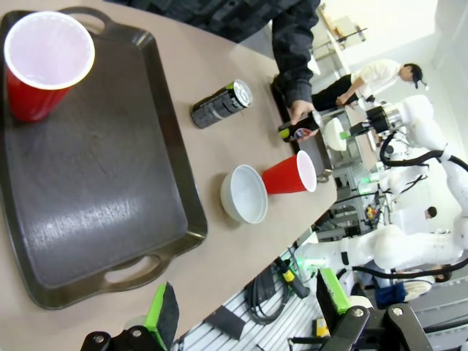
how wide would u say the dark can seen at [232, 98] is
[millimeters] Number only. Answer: 47
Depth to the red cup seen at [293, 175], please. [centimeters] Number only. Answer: 54.7
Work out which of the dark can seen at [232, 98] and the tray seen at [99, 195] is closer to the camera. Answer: tray
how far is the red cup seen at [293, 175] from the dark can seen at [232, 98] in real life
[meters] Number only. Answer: 0.222
